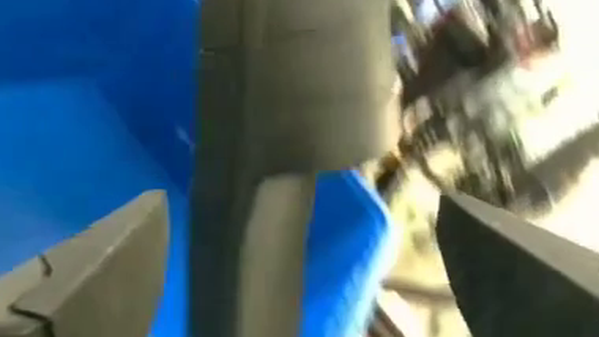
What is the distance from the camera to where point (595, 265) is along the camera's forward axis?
76mm

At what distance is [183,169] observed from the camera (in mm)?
705

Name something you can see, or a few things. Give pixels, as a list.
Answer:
- slide (281, 79)

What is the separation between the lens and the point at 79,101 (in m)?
0.662

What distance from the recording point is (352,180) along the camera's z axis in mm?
640

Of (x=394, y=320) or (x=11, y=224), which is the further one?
(x=394, y=320)

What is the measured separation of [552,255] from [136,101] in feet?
2.238

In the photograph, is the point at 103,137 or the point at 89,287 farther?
the point at 103,137

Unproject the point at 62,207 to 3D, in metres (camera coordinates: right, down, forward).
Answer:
(-0.257, 0.042, 0.541)

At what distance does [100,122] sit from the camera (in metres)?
0.672

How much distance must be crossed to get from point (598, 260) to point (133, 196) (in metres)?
0.616

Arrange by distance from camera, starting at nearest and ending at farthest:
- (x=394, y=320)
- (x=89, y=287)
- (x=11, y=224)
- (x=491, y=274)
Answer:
(x=89, y=287) < (x=491, y=274) < (x=11, y=224) < (x=394, y=320)

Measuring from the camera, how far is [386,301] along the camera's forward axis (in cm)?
99.0

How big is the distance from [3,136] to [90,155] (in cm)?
10.9

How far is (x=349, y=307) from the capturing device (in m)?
0.443

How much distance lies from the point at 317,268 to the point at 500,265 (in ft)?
1.759

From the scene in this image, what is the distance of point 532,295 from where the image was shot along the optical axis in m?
0.080

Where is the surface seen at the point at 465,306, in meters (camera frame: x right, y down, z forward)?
(0.031, 0.026, 0.100)
